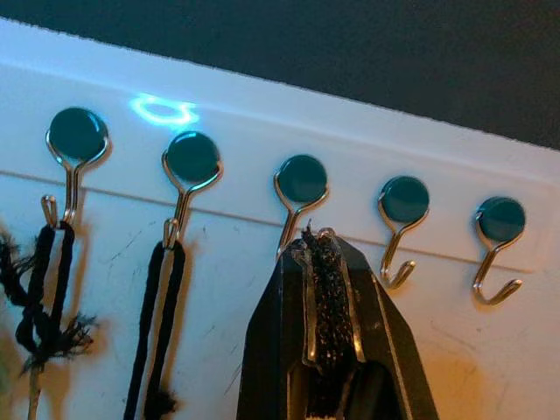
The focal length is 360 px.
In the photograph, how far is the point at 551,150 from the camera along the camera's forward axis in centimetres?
14.8

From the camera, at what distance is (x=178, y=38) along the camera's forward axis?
13.2 centimetres

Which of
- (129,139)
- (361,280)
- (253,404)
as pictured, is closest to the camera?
(253,404)

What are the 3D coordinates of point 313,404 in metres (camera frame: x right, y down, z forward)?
(0.007, 0.040, 0.071)

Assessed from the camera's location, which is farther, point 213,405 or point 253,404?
point 213,405

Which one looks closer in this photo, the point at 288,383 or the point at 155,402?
the point at 288,383

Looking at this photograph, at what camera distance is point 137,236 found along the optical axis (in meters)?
0.131

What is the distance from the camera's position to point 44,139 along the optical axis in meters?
0.126

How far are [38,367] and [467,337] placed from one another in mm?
164

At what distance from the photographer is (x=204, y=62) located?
0.133 metres

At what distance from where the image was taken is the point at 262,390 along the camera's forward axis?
0.064 m

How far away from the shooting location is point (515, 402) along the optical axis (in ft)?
0.480

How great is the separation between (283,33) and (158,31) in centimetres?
4.7

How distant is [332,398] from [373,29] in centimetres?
13.2

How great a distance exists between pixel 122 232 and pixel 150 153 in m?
0.031

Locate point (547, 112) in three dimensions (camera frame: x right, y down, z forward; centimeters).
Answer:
(11.2, -3.9, 14.8)

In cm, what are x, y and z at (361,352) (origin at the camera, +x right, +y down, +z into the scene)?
(1.6, 2.8, 6.9)

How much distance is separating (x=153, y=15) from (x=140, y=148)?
0.165 ft

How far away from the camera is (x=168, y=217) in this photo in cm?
13.1

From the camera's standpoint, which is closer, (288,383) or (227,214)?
(288,383)

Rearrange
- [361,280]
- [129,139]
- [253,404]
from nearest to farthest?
1. [253,404]
2. [361,280]
3. [129,139]

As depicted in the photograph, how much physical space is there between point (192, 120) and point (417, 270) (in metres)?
0.105

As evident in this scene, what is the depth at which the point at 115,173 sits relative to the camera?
5.06 inches
